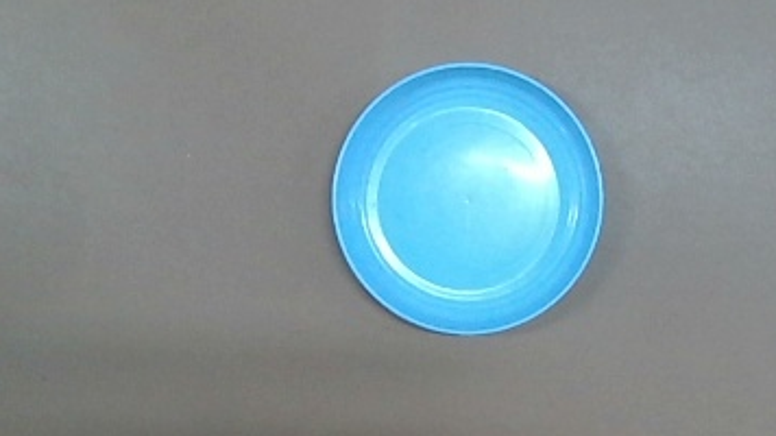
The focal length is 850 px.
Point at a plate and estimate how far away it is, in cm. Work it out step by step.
Location: (469, 173)
Edge pixels: (373, 104), (564, 295)
Span in pixels = √((564 − 373)² + (295 − 104)²) = 270 px
Physical span ≈ 19.6 cm
Depth = focal length × physical span / span in pixels = 850 × 19.6 / 270 = 61.7 cm
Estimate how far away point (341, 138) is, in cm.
63.3
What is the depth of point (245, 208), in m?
0.637
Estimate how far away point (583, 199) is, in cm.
61.9
